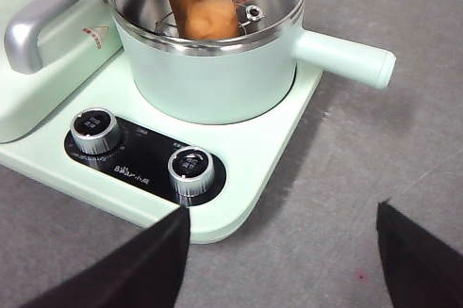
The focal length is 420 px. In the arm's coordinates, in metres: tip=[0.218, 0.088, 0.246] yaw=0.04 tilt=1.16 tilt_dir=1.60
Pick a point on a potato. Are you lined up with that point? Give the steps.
Potato: at (202, 7)
Where the gripper would land if it went straight down: below the image
Offset right in the image ≈ -0.065 m
Offset up in the image ≈ 0.240 m
Image right, in the arm's axes = (cos(yaw), sin(yaw)) = (cos(0.04), sin(0.04)) = (0.999, 0.040)
Image up, in the arm's axes = (-sin(yaw), cos(yaw)) = (-0.040, 0.999)
Move = offset right × image right + offset up × image up = -0.065 × (0.999, 0.040) + 0.240 × (-0.040, 0.999) = (-0.075, 0.237) m
Goal = tip + move = (0.218, 0.088) + (-0.075, 0.237) = (0.143, 0.325) m
Distance to move = √((-0.075)² + 0.237²) = 0.249 m
Lined up (within 0.02 m)? 0.249 ≥ 0.02, so no
